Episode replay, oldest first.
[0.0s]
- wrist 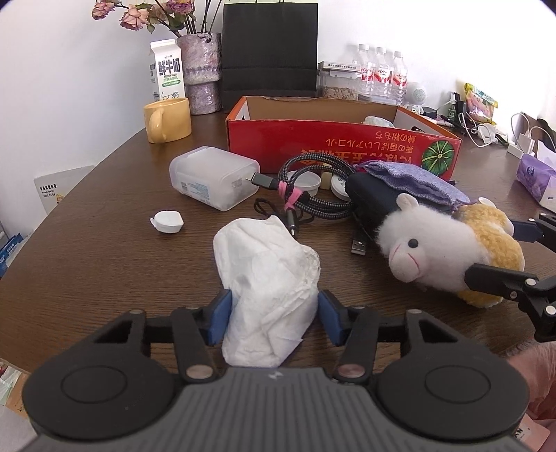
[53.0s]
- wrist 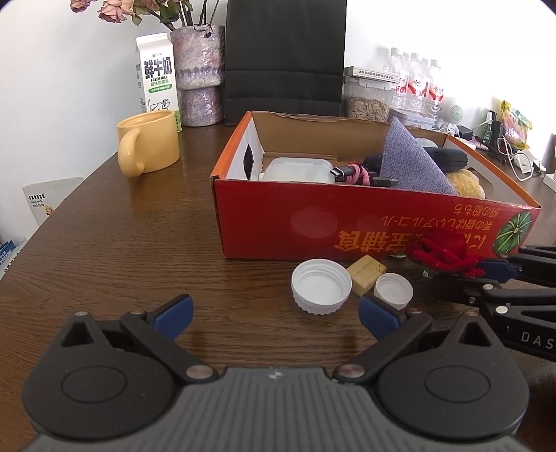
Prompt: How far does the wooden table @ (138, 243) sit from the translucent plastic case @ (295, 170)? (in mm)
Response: 159 millimetres

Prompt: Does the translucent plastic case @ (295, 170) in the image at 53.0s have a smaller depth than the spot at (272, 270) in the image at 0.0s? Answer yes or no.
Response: no

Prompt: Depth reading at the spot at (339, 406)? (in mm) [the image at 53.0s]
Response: 46 millimetres

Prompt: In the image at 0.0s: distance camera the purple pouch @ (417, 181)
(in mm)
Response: 191 millimetres

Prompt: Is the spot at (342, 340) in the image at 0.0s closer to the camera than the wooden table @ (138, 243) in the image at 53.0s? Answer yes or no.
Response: yes

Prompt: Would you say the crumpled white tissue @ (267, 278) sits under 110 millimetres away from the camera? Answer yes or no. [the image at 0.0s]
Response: no

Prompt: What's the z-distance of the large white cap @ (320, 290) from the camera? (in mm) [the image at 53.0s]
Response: 167 millimetres

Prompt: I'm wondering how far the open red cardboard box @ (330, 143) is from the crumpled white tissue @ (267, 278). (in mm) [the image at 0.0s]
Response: 211 millimetres

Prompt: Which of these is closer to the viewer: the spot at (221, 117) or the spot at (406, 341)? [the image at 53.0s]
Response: the spot at (406, 341)

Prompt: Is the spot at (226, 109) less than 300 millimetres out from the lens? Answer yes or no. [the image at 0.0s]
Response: no

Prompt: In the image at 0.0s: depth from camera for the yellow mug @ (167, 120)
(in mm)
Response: 425 millimetres

